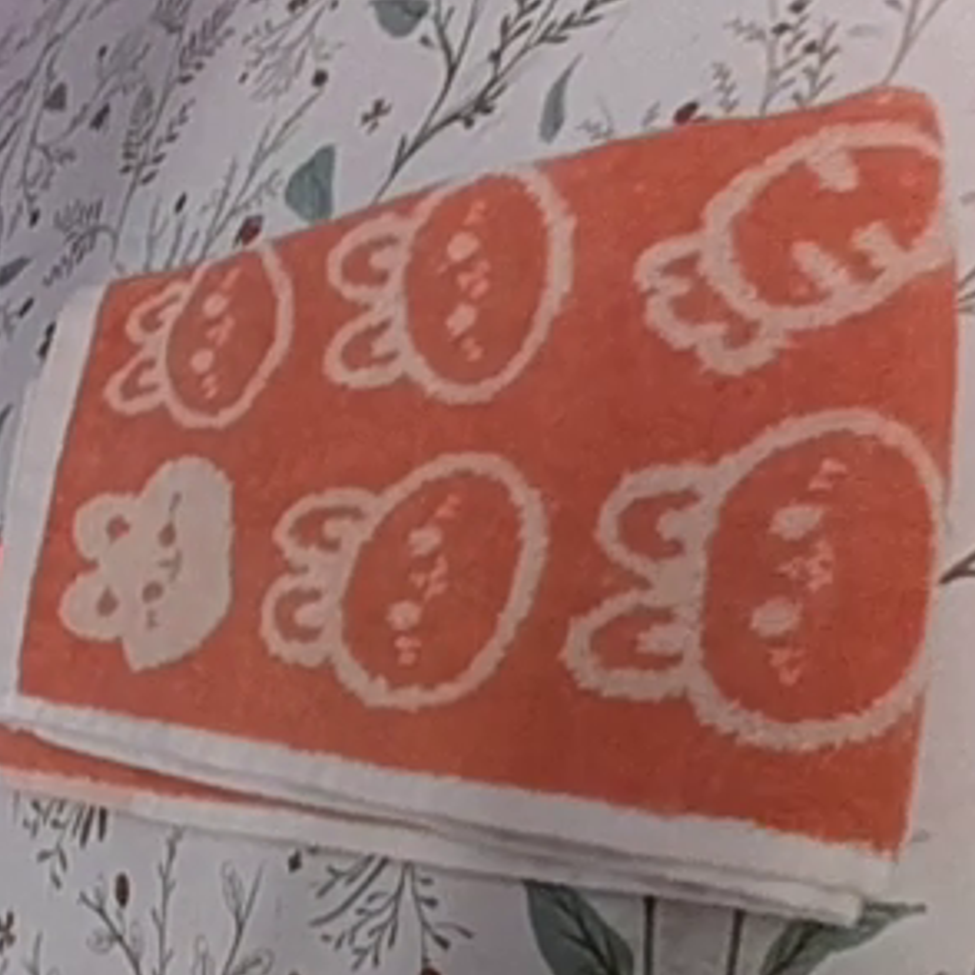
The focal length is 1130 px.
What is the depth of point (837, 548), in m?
0.15
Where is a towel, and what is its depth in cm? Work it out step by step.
Position in the image: (482, 528)
Opposite edges: (429, 861), (516, 170)
Apparent span = sqrt((516 - 429)^2 + (861 - 170)^2) = 696 px
Physical span: about 13.1 cm
Depth = focal length * physical span / apparent span = 1130 * 13.1 / 696 = 21.3 cm
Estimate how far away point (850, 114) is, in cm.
16.9
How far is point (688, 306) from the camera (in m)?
0.18
